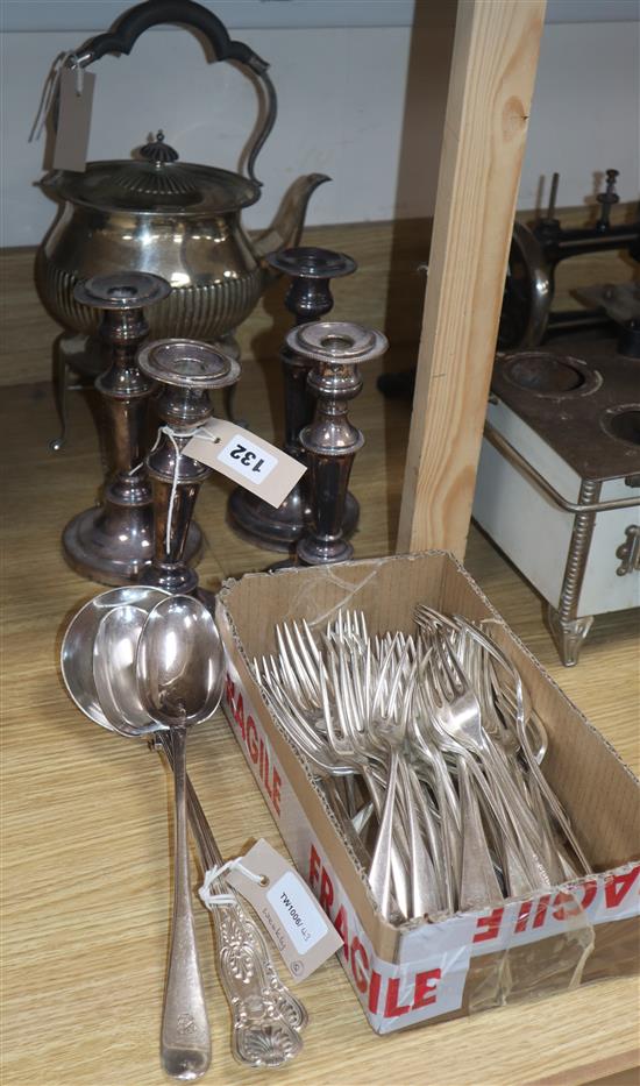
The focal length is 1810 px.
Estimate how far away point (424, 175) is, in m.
1.615
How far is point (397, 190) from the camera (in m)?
1.611
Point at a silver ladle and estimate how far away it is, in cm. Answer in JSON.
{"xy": [177, 708], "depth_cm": 111.1}
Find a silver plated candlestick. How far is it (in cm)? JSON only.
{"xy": [123, 434], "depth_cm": 122.1}
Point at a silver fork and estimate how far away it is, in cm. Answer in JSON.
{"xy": [500, 779], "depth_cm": 104.2}
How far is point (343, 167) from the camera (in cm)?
158.1
